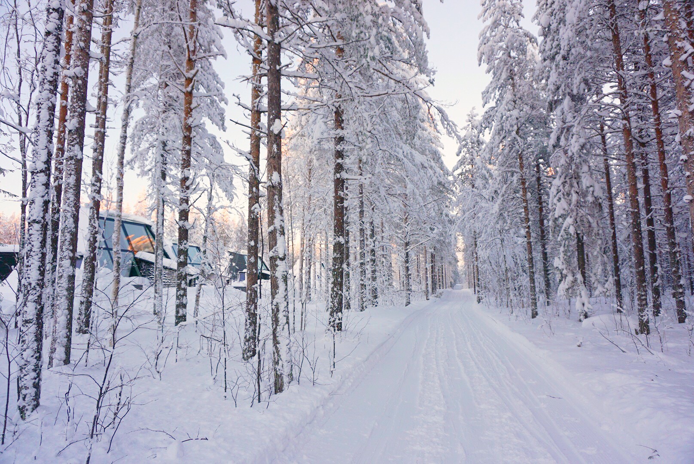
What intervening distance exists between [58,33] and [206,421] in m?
5.36

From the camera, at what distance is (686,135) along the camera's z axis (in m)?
5.05

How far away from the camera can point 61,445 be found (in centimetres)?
290

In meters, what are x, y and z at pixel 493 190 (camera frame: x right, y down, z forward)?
(7.99, -2.26, 16.06)

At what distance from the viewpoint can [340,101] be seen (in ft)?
22.1

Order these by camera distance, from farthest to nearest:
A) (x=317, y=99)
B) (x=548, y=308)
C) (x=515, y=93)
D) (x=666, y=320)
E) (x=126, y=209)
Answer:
1. (x=126, y=209)
2. (x=548, y=308)
3. (x=515, y=93)
4. (x=666, y=320)
5. (x=317, y=99)

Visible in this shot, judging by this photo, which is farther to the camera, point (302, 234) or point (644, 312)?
point (302, 234)

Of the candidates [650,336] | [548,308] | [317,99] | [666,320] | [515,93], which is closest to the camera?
[317,99]

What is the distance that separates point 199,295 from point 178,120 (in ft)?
19.1

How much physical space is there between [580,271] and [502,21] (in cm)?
1212

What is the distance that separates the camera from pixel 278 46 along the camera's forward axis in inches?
204

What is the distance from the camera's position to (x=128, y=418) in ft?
11.5

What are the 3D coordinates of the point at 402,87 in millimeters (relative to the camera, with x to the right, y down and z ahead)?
(1431, -3730, 7586)

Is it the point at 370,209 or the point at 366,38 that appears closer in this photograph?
the point at 366,38

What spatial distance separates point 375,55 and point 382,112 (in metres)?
3.74

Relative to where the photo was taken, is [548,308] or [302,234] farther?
[548,308]

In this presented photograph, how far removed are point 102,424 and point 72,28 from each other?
7821mm

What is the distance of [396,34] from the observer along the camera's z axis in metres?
7.89

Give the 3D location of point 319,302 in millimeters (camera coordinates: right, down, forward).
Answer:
(-1966, 4983, 20922)

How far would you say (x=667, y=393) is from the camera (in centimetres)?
416

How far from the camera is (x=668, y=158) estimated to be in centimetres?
1293

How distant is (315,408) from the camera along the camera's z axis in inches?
169

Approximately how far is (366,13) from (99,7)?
6458mm
